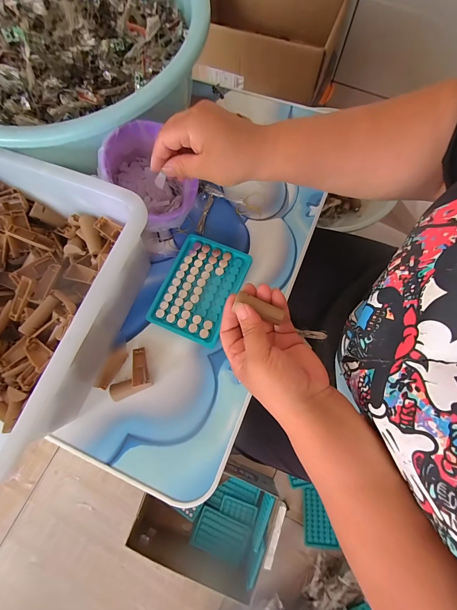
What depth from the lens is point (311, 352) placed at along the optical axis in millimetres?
265

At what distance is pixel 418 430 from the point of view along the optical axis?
0.184 m

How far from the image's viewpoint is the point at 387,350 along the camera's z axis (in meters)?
0.228

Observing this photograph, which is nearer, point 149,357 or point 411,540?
point 411,540

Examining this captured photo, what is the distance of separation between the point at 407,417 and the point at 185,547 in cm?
75.0

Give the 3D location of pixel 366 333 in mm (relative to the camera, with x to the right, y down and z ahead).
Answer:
(130, 27, 251)

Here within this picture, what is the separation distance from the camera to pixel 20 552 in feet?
2.424

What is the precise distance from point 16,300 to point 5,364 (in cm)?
7.5

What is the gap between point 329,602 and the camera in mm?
611

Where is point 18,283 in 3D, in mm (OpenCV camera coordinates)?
(-247, -25, 313)

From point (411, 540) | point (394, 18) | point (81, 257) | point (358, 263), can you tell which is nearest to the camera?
point (411, 540)

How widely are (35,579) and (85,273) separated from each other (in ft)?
3.127

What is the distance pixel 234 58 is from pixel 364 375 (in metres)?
0.907

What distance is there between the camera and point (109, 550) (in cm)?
75.8

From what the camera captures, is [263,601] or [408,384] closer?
[408,384]

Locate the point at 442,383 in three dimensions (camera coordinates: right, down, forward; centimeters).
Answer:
(14.5, 5.3, 18.1)

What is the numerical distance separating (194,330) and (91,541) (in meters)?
0.843

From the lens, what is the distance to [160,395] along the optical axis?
0.328 meters

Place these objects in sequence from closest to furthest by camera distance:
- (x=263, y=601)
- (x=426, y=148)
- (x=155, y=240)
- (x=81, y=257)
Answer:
(x=426, y=148) < (x=81, y=257) < (x=155, y=240) < (x=263, y=601)

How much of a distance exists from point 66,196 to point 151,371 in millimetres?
231

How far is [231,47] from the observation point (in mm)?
717

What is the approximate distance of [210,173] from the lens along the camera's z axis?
27.1 cm
